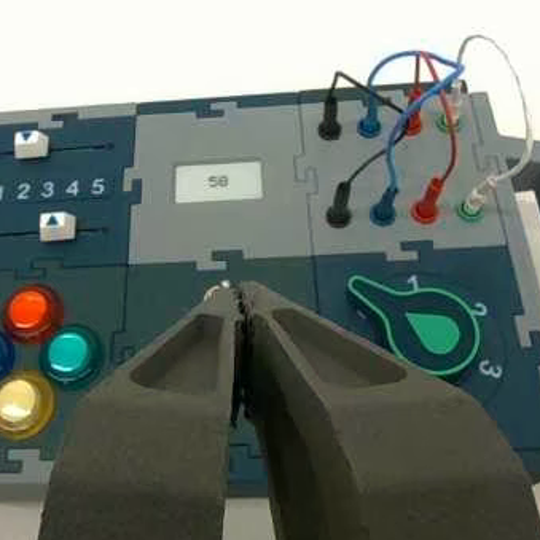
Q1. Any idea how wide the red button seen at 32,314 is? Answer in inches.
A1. Approximately 1.2 in.

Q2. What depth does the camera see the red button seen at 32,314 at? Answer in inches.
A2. Somewhere near 13.7 in.

